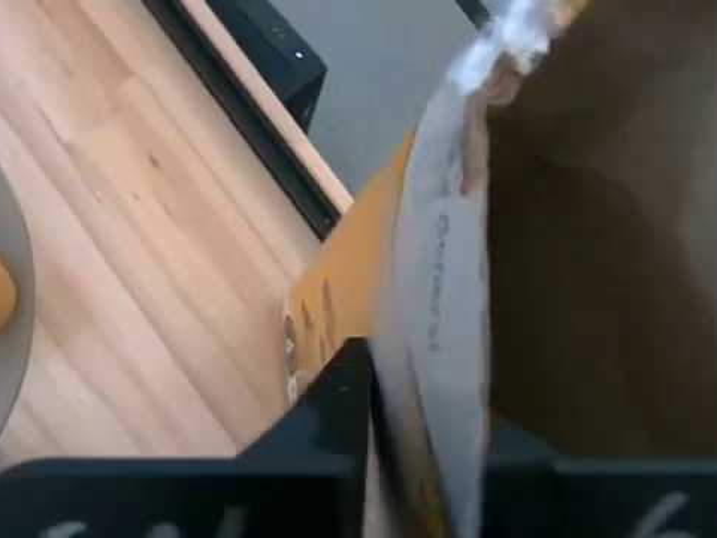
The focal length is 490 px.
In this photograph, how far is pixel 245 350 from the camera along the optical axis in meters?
0.347

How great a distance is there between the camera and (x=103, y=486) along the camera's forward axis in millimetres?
33

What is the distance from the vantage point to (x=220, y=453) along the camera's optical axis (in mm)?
330

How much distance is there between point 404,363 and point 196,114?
34.4 centimetres

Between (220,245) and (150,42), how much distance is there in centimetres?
16.9

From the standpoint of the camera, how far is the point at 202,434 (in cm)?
32.9

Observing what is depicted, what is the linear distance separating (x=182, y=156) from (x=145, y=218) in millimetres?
55

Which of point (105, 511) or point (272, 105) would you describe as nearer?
point (105, 511)

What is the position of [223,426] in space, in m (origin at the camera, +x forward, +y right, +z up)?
(0.334, -0.095, -0.110)

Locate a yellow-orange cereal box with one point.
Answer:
(347, 299)

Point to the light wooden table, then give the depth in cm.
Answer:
(109, 284), 33.1 cm

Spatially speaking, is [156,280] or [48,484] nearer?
[48,484]

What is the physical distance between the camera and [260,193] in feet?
1.211

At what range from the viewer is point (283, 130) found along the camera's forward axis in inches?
14.60

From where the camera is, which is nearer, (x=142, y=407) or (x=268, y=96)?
(x=142, y=407)

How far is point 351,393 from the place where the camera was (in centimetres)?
7.7

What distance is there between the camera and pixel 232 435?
33.4cm

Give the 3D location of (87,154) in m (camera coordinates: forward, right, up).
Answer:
(0.341, -0.197, 0.083)

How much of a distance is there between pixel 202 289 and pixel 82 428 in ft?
0.396

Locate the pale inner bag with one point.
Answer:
(442, 284)
